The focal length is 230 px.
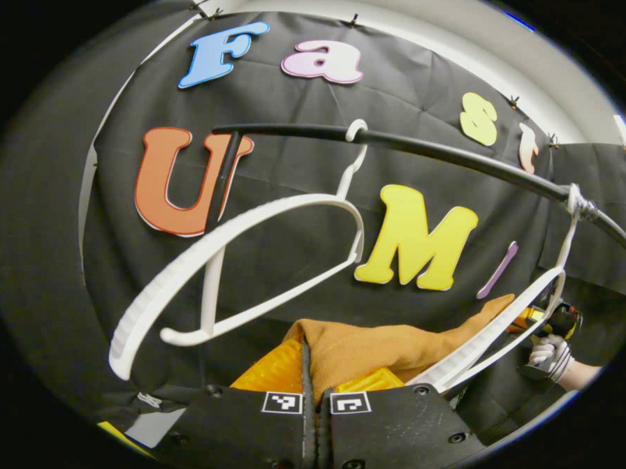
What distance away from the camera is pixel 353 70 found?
43.0 centimetres

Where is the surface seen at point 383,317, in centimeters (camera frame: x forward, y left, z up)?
(55.9, -19.3, -26.3)

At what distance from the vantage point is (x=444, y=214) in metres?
0.527

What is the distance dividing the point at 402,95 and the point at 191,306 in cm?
86.2

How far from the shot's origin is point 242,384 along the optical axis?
7.4cm

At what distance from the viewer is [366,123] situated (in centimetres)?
47.4

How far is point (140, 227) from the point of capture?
17.72 inches

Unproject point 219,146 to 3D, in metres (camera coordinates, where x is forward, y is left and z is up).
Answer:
(0.438, 0.213, 0.227)

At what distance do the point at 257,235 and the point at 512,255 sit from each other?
0.844m

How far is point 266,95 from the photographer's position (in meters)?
0.432

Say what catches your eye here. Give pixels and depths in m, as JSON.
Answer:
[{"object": "rail", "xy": [432, 151], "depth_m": 0.158}]

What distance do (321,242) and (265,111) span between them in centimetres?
38.0

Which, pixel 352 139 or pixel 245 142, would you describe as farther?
pixel 245 142

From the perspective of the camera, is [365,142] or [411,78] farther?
[411,78]

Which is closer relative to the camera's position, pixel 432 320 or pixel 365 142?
pixel 365 142

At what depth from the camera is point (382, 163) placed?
1.622ft

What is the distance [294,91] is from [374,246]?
0.477 m

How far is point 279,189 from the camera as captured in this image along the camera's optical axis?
1.588ft
